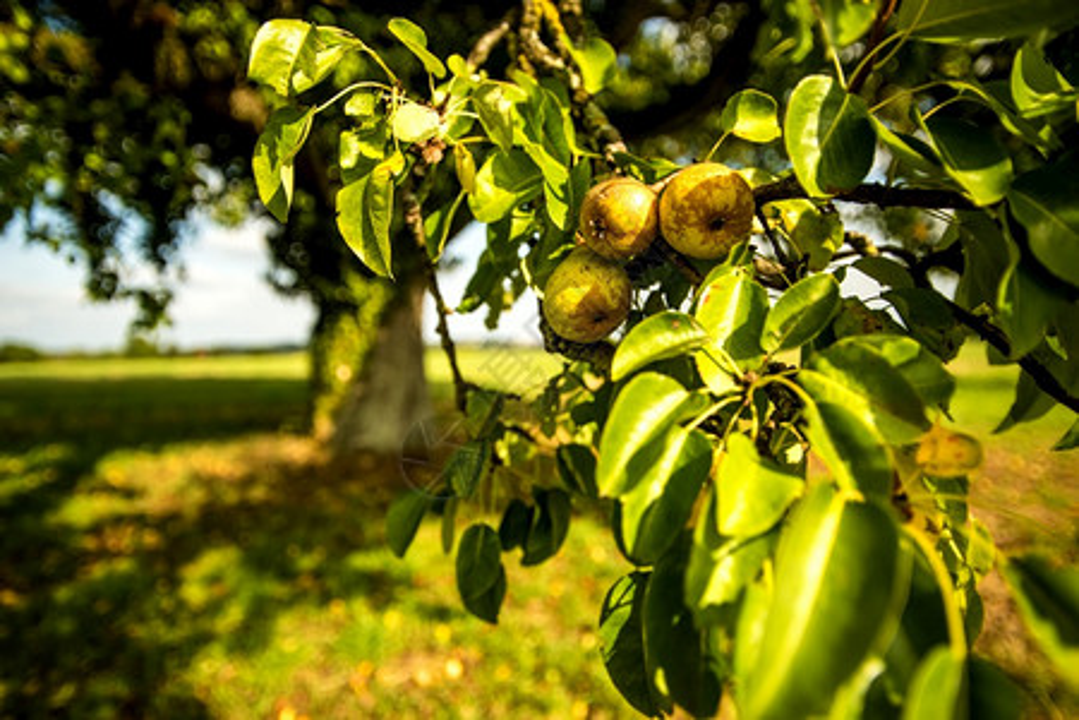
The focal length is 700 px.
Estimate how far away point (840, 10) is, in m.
0.264
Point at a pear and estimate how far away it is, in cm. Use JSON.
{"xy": [706, 210], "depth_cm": 36.6}
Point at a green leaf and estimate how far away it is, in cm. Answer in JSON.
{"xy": [662, 493], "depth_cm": 27.4}
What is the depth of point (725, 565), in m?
0.250
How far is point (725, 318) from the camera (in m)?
0.323
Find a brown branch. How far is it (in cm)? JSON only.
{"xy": [866, 195], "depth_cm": 35.8}
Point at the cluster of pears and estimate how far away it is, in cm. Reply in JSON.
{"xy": [631, 231], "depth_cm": 39.0}
